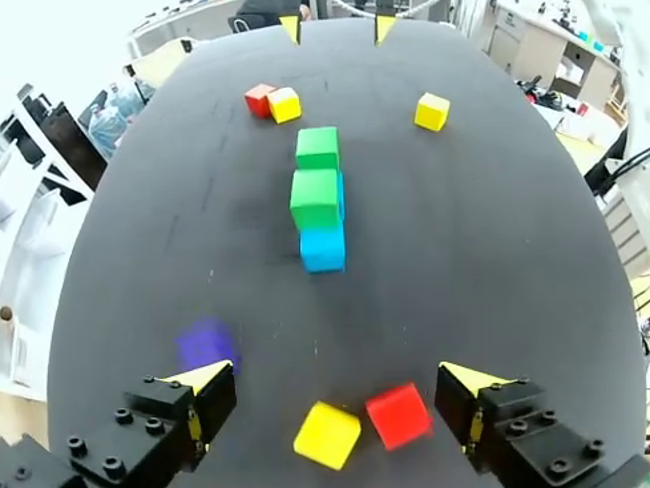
**Any idea how far pixel (287,267) is from pixel (306,390)?
a) 5 cm b) 9 cm**
b

**what depth is pixel (306,390) at
a) 8 cm b) 17 cm**
b

**How far off is pixel (480,431) from pixel (192,392)?
a) 9 cm b) 13 cm**
a

**Give the depth of pixel (480,431) relative to the camera.
a) 51 cm b) 25 cm c) 12 cm d) 6 cm**
d

**distance from camera to pixel (424,208)?
a) 42 cm b) 24 cm**
b

